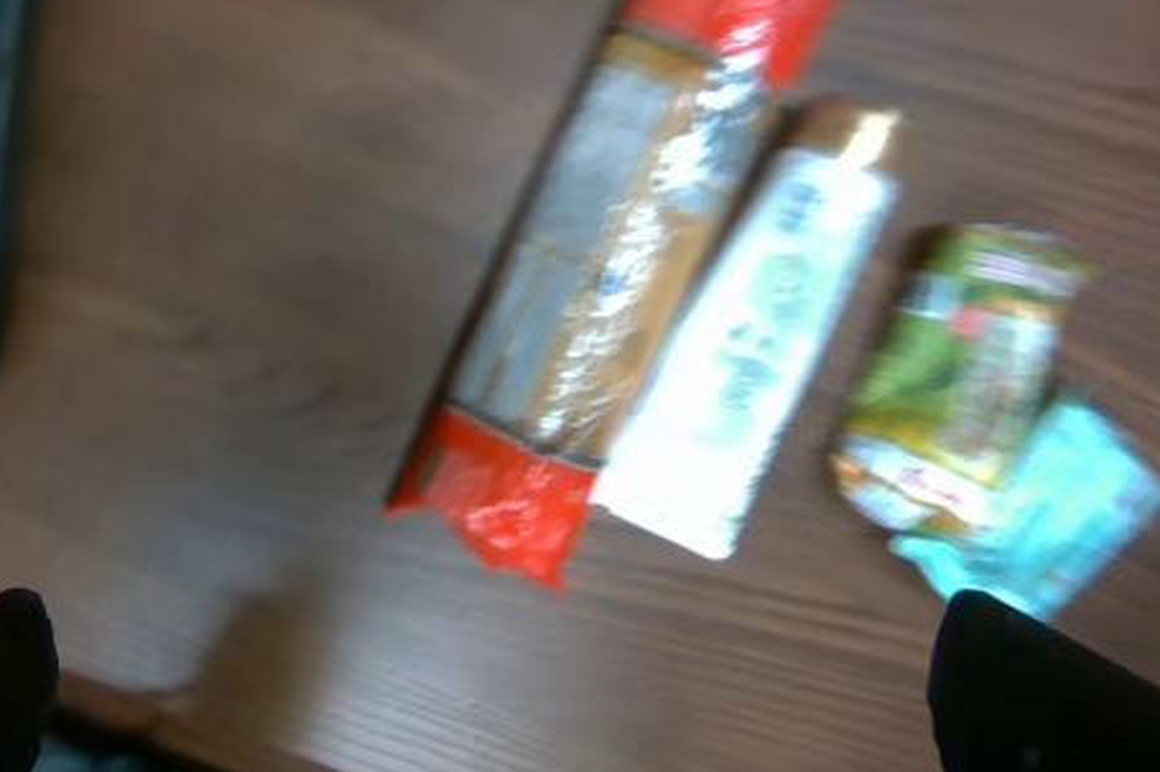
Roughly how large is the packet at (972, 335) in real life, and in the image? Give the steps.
Physical size ~ 14.3 cm
Opposite edges: (895, 531), (1015, 230)
Apparent size = sqrt((1015 - 895)**2 + (531 - 230)**2) = 324 px
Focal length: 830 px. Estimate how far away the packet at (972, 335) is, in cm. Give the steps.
Depth = focal length * physical size / apparent size = 830 * 14.3 / 324 = 36.6 cm
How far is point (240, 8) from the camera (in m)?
0.375
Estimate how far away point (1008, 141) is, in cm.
39.3
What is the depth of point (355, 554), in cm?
40.7
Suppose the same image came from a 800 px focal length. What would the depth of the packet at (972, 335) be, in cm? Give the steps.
Depth = focal length * physical size / apparent size = 800 * 14.3 / 324 = 35.3 cm
